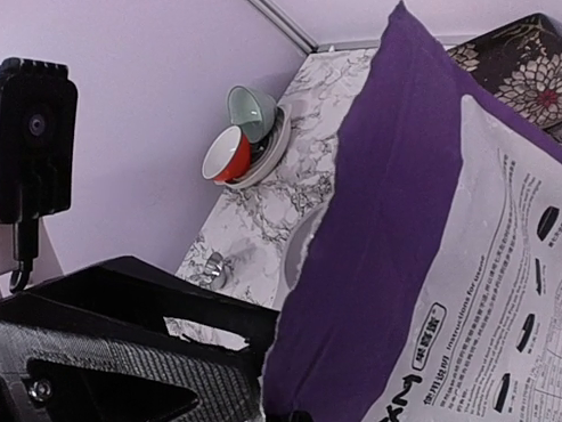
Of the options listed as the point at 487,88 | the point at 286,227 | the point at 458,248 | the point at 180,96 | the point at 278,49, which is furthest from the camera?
the point at 278,49

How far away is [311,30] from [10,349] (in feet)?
2.844

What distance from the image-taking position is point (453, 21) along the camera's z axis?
0.528 m

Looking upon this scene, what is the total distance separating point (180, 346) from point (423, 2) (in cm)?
62.2

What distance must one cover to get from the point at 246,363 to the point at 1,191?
91 millimetres

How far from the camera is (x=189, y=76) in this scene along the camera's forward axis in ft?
2.537

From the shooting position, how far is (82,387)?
0.101m

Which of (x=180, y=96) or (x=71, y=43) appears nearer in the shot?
(x=71, y=43)

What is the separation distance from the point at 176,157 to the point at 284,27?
38.1 centimetres

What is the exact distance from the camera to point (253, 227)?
0.678 metres

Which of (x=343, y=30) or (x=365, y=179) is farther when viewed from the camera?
(x=343, y=30)

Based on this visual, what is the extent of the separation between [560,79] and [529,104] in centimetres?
5.2

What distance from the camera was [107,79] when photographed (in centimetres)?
68.7

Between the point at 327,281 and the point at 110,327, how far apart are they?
2.26 inches

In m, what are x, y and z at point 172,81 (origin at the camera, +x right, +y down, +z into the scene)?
(-0.221, -0.266, 0.758)

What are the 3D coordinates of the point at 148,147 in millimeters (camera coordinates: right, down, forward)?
(-270, -131, 768)

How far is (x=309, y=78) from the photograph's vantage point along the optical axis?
2.572 feet

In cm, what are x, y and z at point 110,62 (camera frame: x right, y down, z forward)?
(-33.1, -29.2, 68.0)

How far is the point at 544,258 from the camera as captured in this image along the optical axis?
0.160m

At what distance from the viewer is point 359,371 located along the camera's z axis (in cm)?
10.5

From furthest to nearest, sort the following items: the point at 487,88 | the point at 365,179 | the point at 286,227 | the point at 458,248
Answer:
the point at 286,227 > the point at 487,88 > the point at 458,248 > the point at 365,179

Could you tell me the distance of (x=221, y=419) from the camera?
88 millimetres

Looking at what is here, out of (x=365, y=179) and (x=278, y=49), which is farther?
(x=278, y=49)
